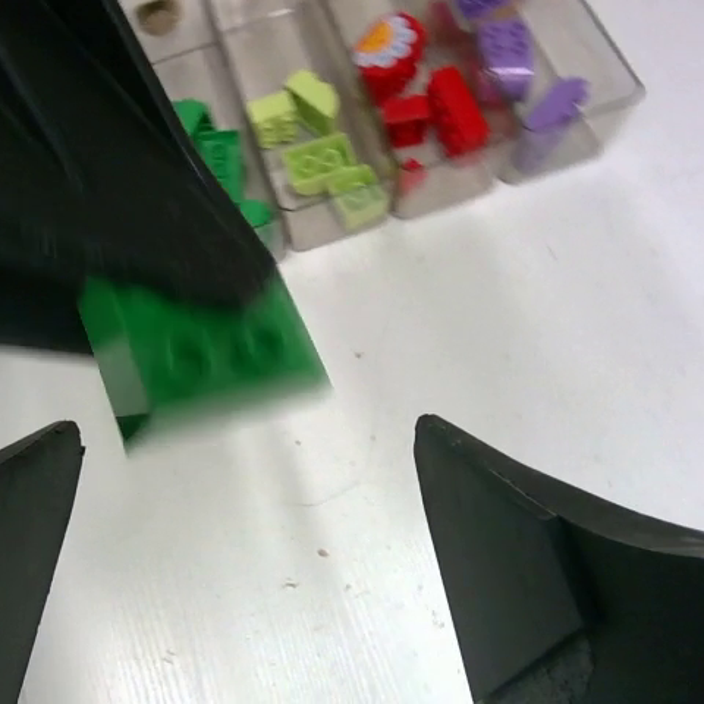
sideways move needed to align with the small green lego @ (x=314, y=96)?
a: 4.1 cm to the right
b: 4.1 cm to the left

a: 4.1 cm to the right

Camera distance of the small green lego @ (x=314, y=96)?
a: 14.2 cm
b: 41.8 cm
c: 20.4 cm
d: 29.2 cm

b: 41.8 cm

